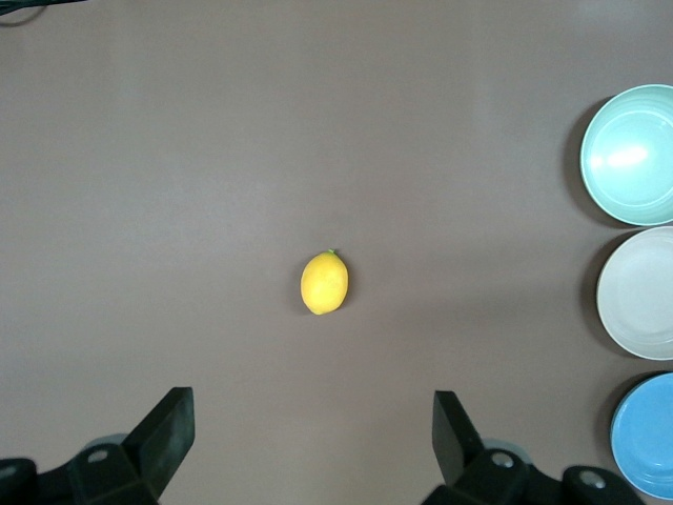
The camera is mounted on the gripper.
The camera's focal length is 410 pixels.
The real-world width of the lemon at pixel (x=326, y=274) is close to 6.4 centimetres.
